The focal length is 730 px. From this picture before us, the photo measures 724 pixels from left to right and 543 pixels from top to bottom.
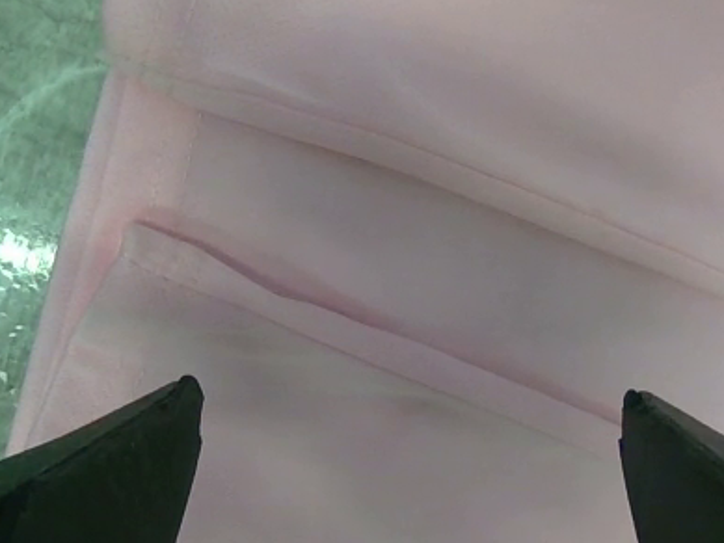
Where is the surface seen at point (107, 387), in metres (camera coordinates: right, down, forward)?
(-0.066, 0.030, 0.195)

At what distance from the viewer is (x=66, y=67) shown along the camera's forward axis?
0.174 metres

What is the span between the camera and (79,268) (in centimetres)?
18.6

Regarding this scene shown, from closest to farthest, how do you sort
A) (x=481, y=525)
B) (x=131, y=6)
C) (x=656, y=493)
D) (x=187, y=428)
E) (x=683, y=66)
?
(x=656, y=493)
(x=187, y=428)
(x=131, y=6)
(x=683, y=66)
(x=481, y=525)

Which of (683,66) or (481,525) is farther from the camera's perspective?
(481,525)

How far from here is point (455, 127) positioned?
0.619ft

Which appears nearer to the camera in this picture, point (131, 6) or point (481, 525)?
point (131, 6)

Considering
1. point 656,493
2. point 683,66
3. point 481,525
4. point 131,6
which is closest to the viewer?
point 656,493

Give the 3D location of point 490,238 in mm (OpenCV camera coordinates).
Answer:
(35, -9, 198)

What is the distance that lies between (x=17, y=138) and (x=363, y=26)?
3.30 inches

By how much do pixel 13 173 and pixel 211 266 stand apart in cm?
4.9

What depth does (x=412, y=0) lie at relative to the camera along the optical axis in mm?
179

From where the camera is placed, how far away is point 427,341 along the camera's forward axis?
20.3 cm

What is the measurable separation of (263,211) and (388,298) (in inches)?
1.58

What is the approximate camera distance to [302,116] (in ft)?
0.600

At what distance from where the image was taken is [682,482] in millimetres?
105

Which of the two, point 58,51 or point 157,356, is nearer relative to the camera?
point 58,51

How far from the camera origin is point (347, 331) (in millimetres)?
199

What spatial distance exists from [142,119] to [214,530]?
115 mm

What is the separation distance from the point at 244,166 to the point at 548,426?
0.116 meters

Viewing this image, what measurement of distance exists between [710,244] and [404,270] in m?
0.092

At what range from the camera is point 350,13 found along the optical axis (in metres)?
0.178

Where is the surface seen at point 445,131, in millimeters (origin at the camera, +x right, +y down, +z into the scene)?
(22, -36, 188)
